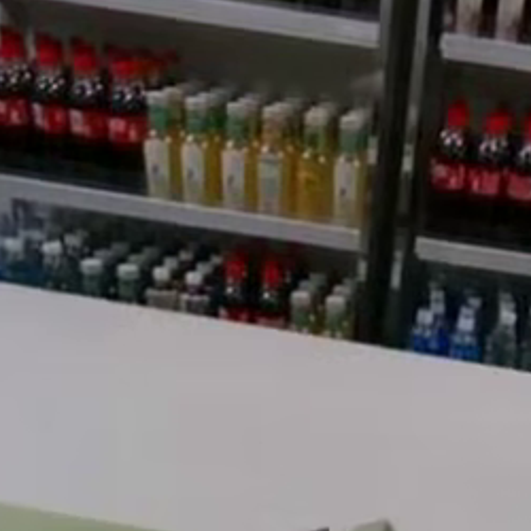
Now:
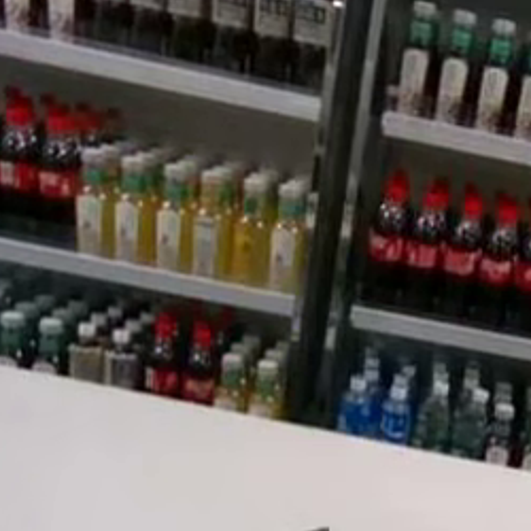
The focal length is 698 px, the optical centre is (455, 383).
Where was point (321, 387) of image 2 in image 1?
[389, 324]
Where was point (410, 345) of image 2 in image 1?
[476, 275]
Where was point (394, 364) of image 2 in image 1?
[459, 296]
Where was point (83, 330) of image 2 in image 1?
[158, 274]
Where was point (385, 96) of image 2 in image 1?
[442, 18]
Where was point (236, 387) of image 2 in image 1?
[306, 324]
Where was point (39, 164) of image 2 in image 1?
[107, 111]
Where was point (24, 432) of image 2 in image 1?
[122, 360]
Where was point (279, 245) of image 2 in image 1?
[342, 178]
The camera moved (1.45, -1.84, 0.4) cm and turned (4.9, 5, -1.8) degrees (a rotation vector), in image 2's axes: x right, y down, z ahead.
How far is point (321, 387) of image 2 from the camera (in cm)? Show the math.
In image 1: (389, 324)
Lens distortion: small
Corrected for the turn = (389, 324) rotated by (-4.9, -5, 1.8) degrees = (328, 380)
Parallax in x = 328 − 321 = 7 px, too small to triangulate
Estimated depth ≈ 132.6 cm
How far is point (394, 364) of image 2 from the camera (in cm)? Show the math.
In image 1: (459, 296)
Lens distortion: small
Corrected for the turn = (459, 296) rotated by (-4.9, -5, 1.8) degrees = (400, 355)
Parallax in y = 355 − 364 = -9 px, too small to triangulate
Estimated depth ≈ 154.7 cm
